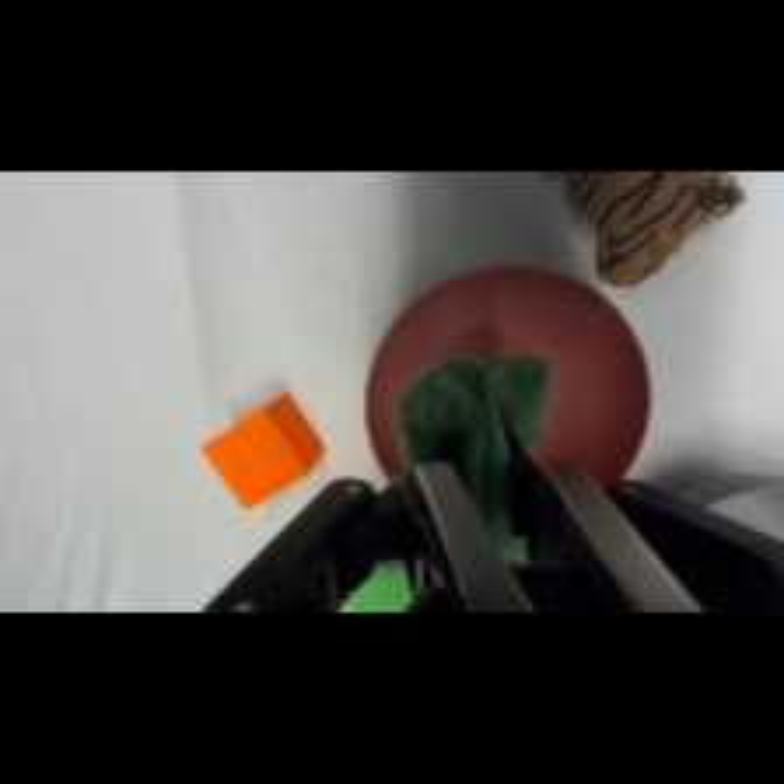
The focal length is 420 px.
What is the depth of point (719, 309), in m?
0.30
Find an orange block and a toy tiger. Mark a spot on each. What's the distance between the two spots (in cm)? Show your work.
Orange block: at (274, 446), depth ≈ 29.3 cm
Toy tiger: at (642, 218), depth ≈ 23.6 cm
Gap in the image plane ≈ 25.8 cm
Depth gap = 29.3 - 23.6 = 5.7 cm
Straight-line distance = √(gap in the image plane² + depth gap²) = √(25.8² + 5.7²) = 26.4 cm
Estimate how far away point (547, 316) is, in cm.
28.8
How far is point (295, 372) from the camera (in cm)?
33.1
